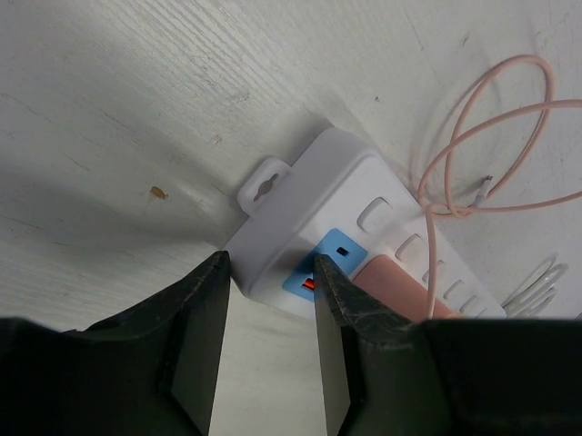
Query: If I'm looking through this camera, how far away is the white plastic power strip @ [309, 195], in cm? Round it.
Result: 14 cm
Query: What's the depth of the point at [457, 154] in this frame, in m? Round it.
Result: 0.21 m
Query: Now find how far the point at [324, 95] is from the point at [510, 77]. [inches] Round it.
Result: 5 in
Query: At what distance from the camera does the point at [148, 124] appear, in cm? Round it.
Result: 12 cm
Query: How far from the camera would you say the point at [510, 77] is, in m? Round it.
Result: 0.19 m
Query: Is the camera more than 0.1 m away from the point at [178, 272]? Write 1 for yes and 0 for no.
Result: 1
